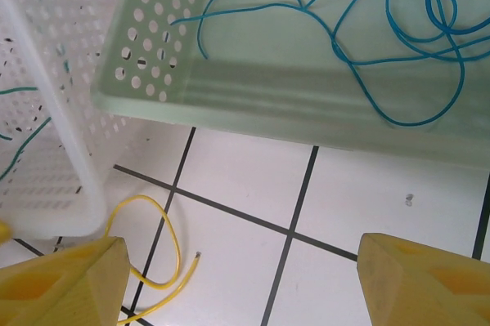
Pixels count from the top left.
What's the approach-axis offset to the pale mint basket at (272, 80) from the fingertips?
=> Approximately 170mm.
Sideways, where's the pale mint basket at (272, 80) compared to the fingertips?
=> It's 26mm to the right.
